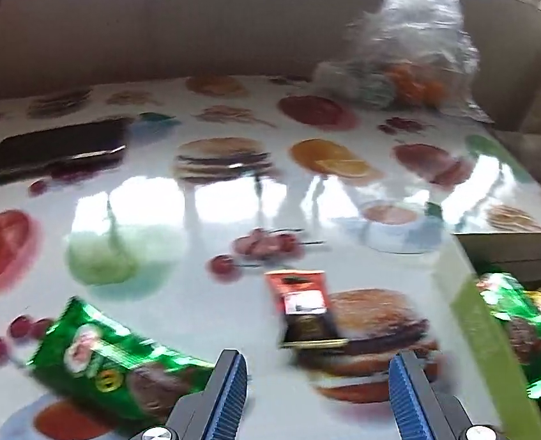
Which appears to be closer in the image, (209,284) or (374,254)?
(209,284)

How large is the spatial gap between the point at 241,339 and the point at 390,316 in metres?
0.101

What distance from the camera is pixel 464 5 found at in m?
0.542

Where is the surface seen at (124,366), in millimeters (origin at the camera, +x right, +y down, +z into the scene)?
(-83, 78, 197)

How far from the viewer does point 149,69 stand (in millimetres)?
531

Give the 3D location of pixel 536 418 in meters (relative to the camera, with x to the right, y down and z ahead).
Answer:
(0.146, 0.107, 0.159)

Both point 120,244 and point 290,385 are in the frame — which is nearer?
point 290,385

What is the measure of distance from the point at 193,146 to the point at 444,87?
0.322 metres

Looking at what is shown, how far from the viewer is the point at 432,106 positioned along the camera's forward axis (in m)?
0.510

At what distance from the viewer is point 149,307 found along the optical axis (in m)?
0.242

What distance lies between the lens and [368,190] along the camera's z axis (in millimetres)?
354

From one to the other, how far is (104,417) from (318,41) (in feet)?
1.812

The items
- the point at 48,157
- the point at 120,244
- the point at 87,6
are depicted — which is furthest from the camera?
the point at 87,6

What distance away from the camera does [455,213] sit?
13.54 inches

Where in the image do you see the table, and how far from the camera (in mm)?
(190,216), 310 mm

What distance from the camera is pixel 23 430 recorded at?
17.0cm

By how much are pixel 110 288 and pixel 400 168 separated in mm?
298

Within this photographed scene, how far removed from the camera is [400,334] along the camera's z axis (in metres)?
0.240
